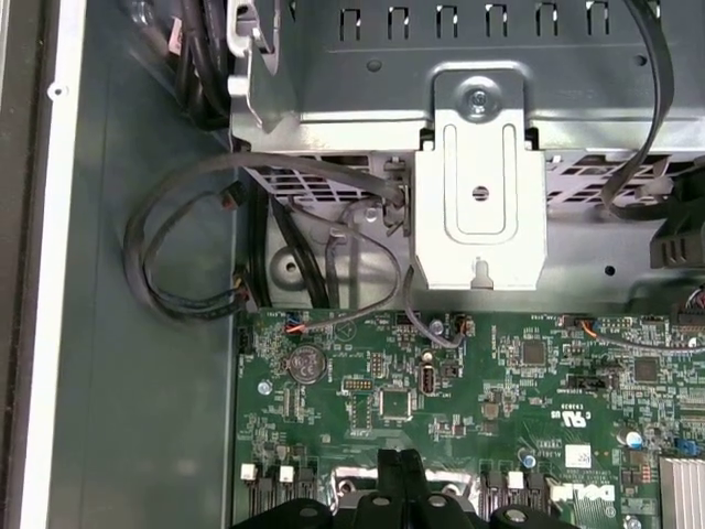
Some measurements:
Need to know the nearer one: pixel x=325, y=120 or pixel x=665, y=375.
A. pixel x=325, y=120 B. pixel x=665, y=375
A
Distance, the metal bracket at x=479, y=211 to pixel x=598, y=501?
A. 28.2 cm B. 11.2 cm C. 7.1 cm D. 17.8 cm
D
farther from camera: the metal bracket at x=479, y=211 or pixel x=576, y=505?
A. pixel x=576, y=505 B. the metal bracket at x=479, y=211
A
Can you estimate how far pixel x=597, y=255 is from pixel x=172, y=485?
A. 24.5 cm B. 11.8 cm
A
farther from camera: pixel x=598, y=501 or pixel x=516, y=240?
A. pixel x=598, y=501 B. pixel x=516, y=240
A
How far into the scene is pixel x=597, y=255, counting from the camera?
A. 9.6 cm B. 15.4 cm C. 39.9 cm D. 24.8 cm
D
